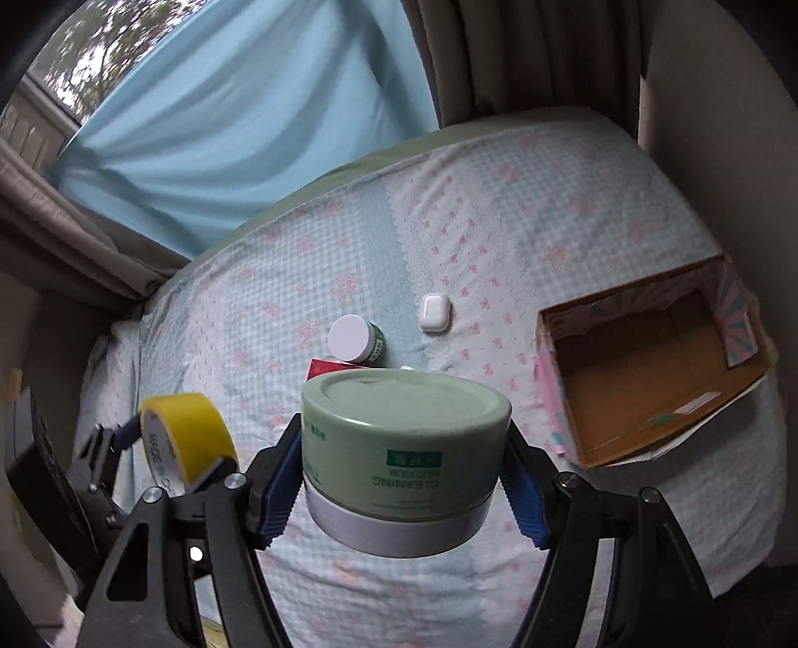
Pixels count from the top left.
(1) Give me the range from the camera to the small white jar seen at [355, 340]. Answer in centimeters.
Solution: The small white jar seen at [355, 340] sits about 43.0 cm away.
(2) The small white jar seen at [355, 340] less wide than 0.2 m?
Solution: Yes
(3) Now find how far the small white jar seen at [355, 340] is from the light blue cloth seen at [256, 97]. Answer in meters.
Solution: I'd say 0.769 m.
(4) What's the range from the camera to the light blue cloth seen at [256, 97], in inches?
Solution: 22.7 in or so.
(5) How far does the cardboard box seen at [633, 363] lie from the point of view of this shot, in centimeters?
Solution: Its depth is about 32.5 cm.
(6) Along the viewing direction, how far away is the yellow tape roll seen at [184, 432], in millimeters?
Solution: 146 mm or so.
